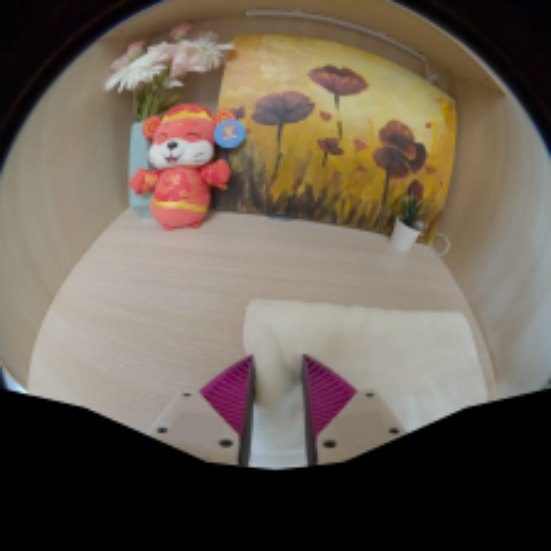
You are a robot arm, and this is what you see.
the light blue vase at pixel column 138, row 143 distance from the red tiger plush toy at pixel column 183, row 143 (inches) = 4.4
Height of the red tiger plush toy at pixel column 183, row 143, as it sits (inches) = 8.0
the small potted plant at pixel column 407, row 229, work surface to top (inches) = 4.5
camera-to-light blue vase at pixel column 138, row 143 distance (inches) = 10.4
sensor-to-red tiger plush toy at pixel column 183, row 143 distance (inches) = 10.0
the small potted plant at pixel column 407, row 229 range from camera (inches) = 13.3
